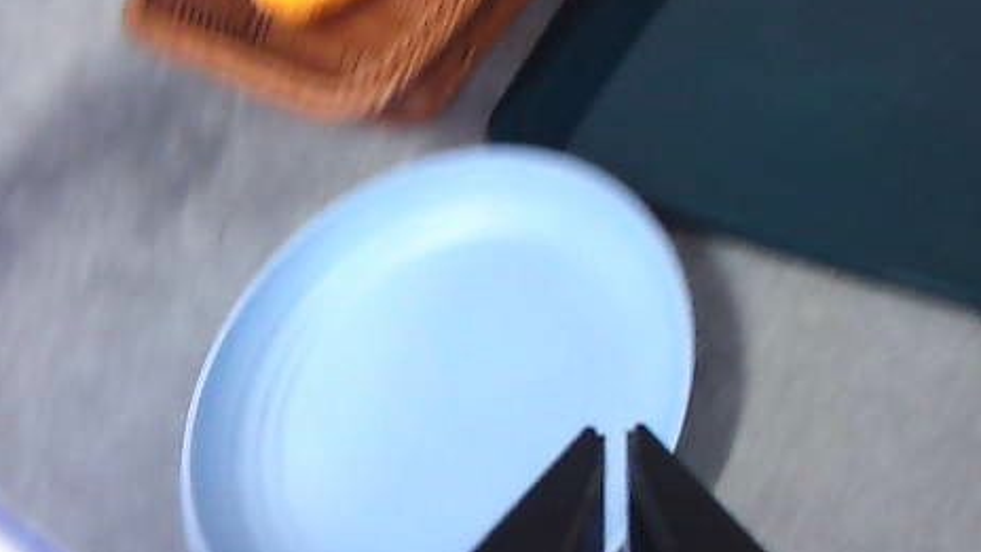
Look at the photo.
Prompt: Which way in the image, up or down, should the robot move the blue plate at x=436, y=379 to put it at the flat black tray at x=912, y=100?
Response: Up

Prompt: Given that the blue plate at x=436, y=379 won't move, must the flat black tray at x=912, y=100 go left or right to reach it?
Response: Left

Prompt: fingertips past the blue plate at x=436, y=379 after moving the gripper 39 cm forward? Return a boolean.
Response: True

